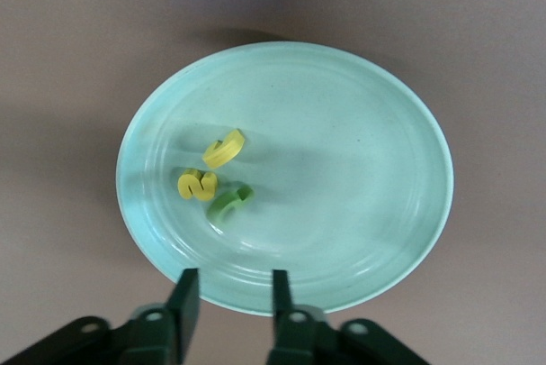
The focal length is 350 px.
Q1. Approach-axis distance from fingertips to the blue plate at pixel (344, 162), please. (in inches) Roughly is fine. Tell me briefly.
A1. The blue plate: 2 inches.

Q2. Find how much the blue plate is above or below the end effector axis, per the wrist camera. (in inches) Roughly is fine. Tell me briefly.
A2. A correction of 2 inches up.

